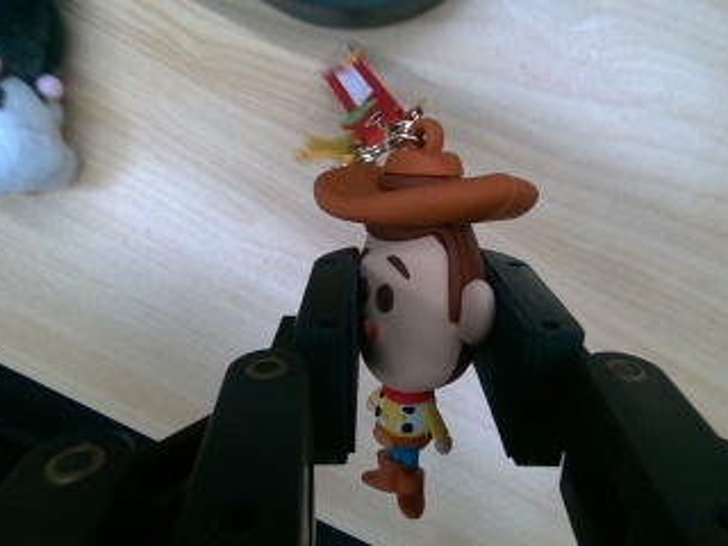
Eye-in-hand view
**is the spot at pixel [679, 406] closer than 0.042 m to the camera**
No.

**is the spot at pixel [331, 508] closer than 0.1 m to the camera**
No.

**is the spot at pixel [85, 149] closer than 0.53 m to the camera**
Yes.

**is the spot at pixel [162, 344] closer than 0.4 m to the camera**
Yes.

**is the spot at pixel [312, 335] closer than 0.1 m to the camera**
Yes.

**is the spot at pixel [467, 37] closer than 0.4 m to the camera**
Yes.

